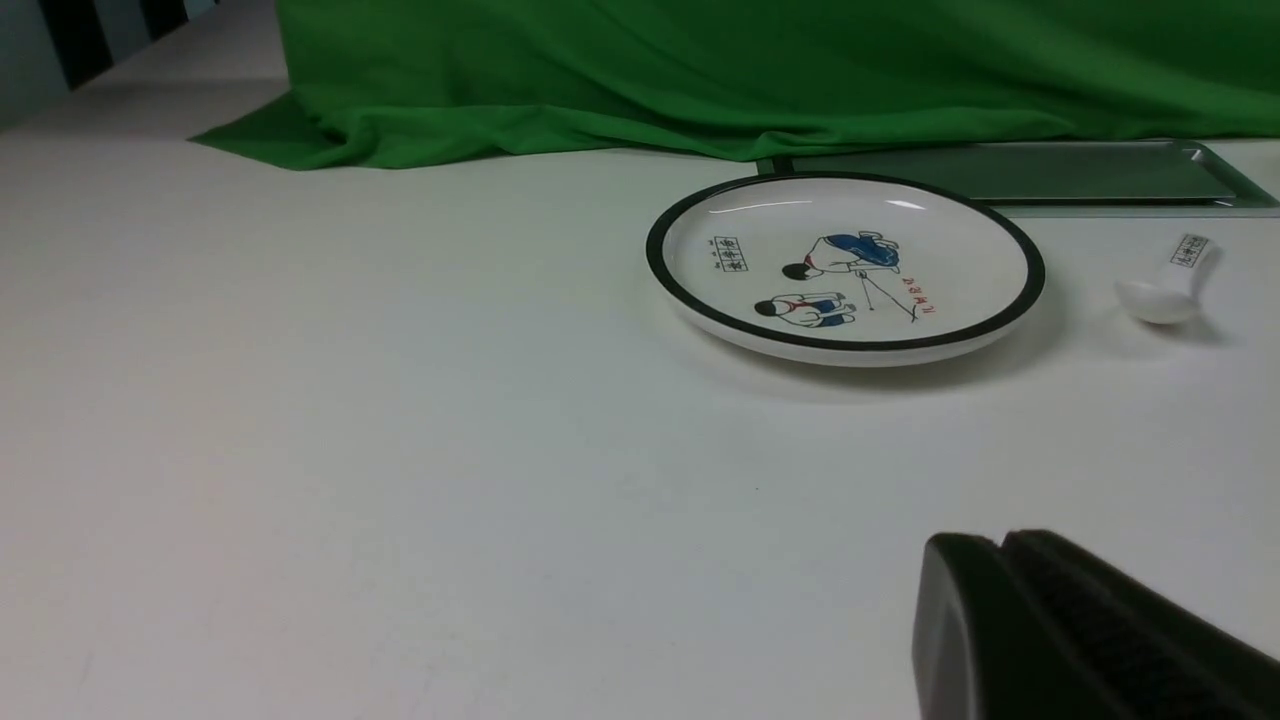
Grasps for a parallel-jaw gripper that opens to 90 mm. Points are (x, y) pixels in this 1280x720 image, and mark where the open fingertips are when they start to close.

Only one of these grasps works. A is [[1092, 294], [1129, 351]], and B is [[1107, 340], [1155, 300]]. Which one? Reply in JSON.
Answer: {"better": "B", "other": "slips"}

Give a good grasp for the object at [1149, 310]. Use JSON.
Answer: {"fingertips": [[1079, 310], [1218, 338]]}

